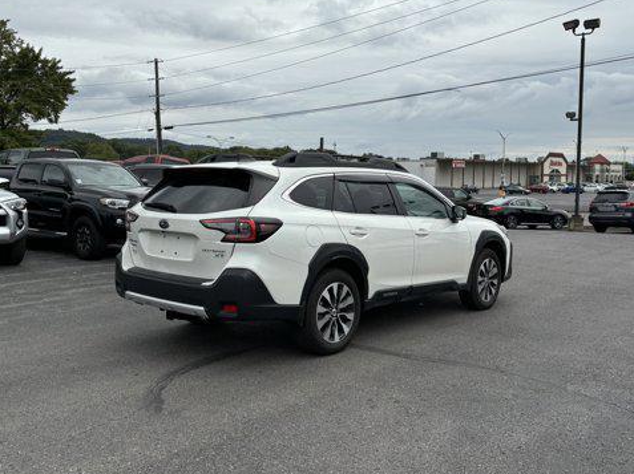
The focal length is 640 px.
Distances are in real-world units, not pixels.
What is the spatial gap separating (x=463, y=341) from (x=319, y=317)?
1.58 metres

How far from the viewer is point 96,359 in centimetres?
547

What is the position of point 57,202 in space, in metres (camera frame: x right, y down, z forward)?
(-4.69, -0.63, 11.63)

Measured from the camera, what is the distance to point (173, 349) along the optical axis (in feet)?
18.9

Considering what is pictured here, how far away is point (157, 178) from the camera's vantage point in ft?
55.8

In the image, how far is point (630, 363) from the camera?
220 inches

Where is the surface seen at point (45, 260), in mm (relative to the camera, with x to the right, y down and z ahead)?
(-4703, 413, 11178)

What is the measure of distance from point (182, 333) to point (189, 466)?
9.49 feet

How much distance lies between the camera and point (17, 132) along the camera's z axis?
44.7 meters

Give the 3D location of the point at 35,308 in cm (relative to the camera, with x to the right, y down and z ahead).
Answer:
(-323, 82, 739)

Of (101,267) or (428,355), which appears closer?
(428,355)

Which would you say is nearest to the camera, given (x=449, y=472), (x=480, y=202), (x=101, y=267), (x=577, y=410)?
(x=449, y=472)

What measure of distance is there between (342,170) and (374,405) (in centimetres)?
236

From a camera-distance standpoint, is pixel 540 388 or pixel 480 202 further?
pixel 480 202

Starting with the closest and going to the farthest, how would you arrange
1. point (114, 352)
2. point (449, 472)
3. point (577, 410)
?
point (449, 472) → point (577, 410) → point (114, 352)

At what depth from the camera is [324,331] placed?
5.54 m

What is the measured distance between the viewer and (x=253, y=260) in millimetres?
4977

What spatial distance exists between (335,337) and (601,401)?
7.02 ft

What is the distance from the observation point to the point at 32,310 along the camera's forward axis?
7.32 m

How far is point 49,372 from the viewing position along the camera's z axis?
16.7 ft

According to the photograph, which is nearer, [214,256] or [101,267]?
[214,256]

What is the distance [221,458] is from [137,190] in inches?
343

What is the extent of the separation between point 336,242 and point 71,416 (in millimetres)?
2472
